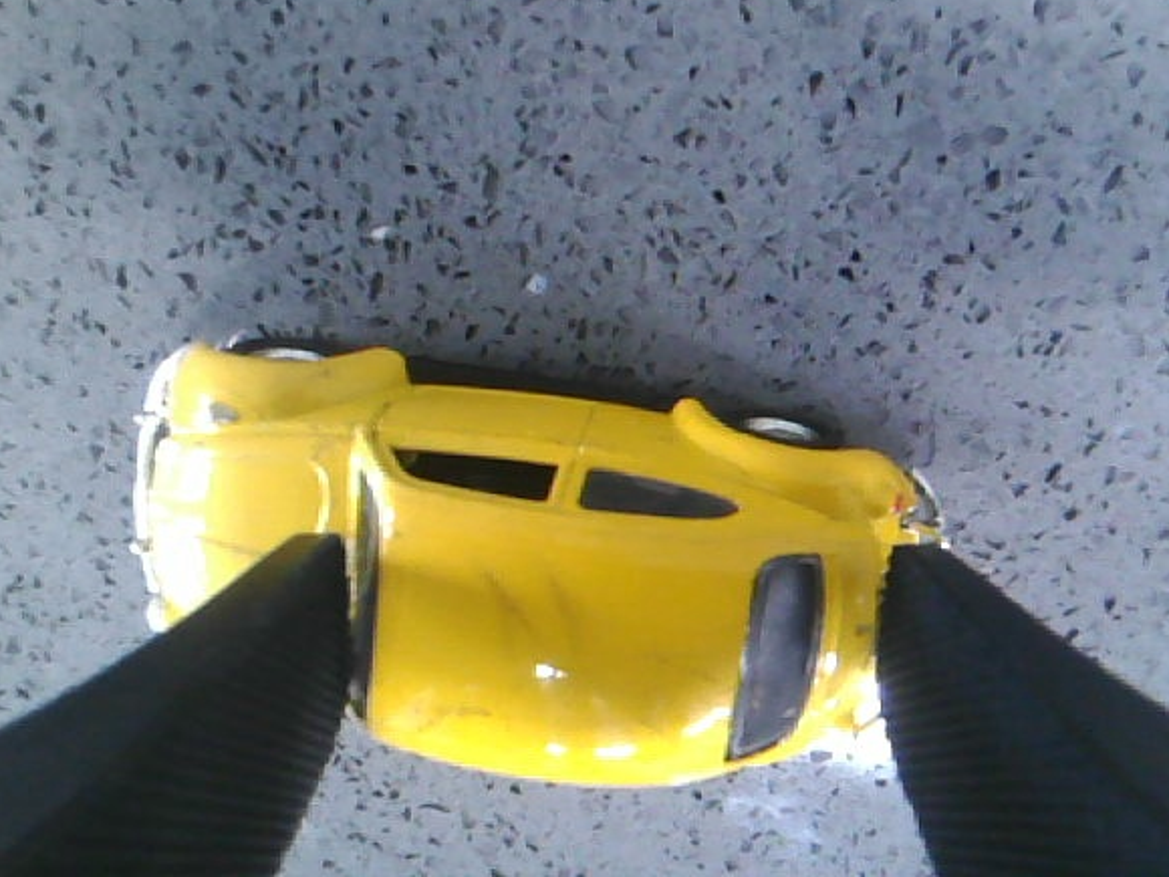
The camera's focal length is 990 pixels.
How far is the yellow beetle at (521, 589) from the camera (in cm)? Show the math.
Physical span ≈ 4.7 cm
Opposite edges: (491, 771), (554, 395)
Span in pixels = √((554 - 491)² + (771 - 395)²) = 381 px
Depth = focal length · physical span / span in pixels = 990 · 4.7 / 381 = 12.2 cm
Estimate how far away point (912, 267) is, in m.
0.139
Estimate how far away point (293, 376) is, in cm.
13.0
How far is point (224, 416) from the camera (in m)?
0.127
